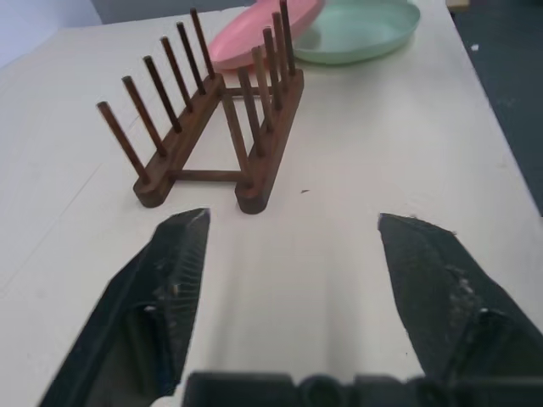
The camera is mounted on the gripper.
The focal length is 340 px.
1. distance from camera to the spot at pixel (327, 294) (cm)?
21.9 centimeters.
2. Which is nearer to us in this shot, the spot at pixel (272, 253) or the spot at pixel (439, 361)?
The spot at pixel (439, 361).
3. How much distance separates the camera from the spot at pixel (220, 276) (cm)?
24.4 centimeters.
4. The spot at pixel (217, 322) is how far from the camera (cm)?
22.0 centimeters.
